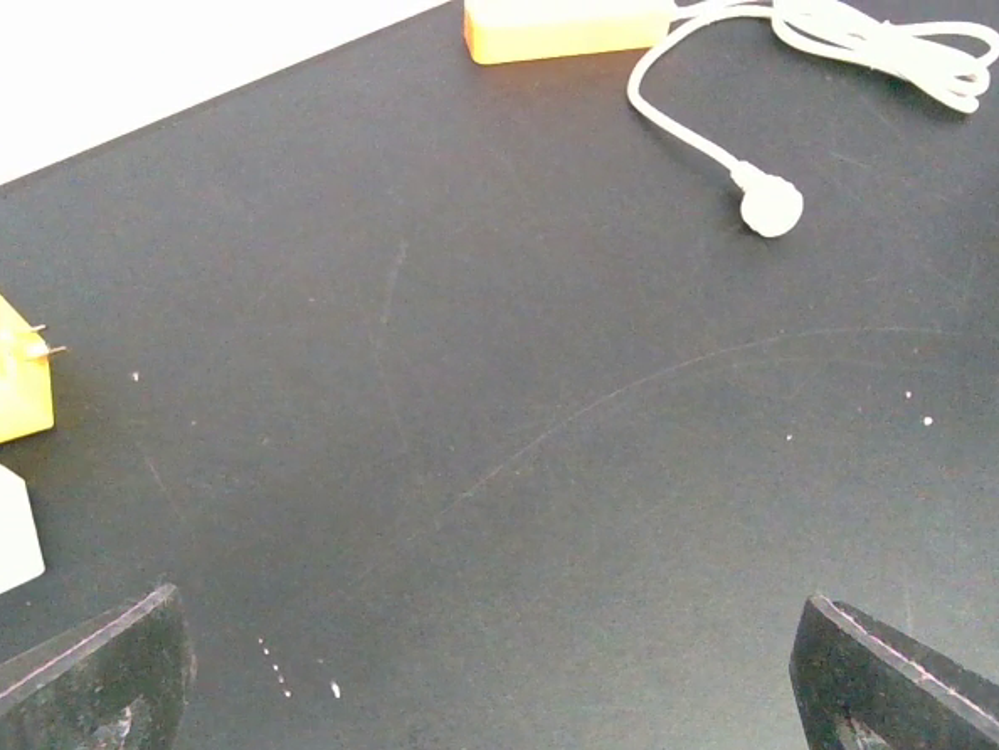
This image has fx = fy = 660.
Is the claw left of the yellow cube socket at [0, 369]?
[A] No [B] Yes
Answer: A
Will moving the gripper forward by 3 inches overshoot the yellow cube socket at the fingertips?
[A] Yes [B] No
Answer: B
